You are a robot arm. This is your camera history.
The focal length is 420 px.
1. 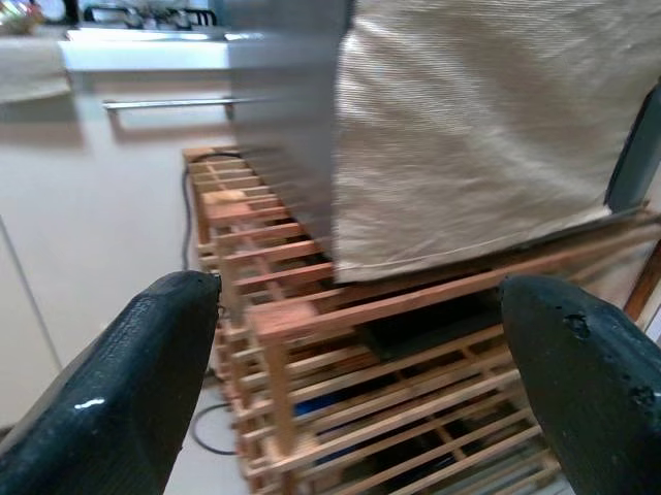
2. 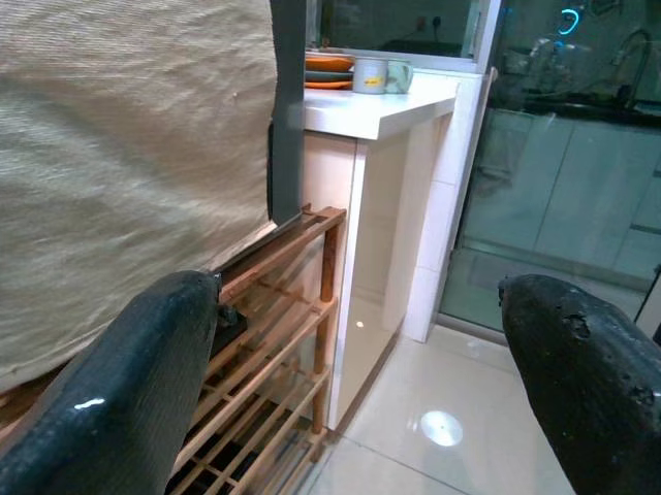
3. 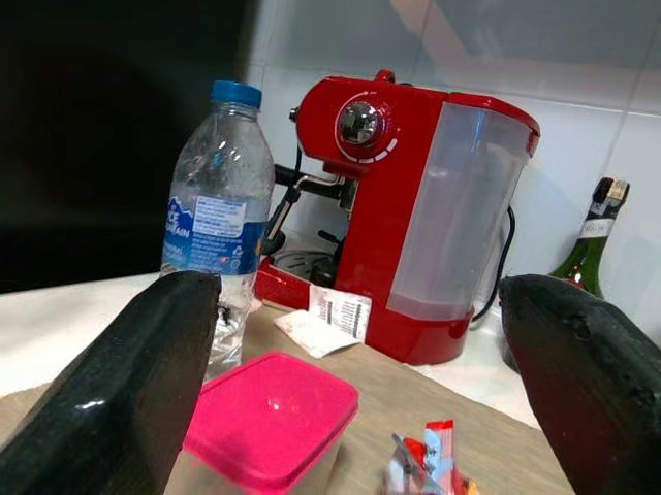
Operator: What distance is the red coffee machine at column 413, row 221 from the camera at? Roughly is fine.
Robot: The red coffee machine at column 413, row 221 lies at roughly 417 millimetres from the camera.
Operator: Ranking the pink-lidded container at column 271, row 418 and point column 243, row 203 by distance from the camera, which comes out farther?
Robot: Of the pink-lidded container at column 271, row 418 and point column 243, row 203, the one with the larger depth is point column 243, row 203.
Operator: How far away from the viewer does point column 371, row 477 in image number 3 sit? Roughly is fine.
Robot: From the look of it, point column 371, row 477 in image number 3 is 245 millimetres from the camera.
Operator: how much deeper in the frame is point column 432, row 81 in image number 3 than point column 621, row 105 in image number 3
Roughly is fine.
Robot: How much farther point column 432, row 81 in image number 3 is than point column 621, row 105 in image number 3 from the camera: 114 millimetres.
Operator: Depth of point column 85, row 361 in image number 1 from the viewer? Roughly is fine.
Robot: The estimated depth of point column 85, row 361 in image number 1 from the camera is 61 millimetres.
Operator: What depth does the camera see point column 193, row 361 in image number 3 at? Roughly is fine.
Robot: The camera is separated from point column 193, row 361 in image number 3 by 81 millimetres.
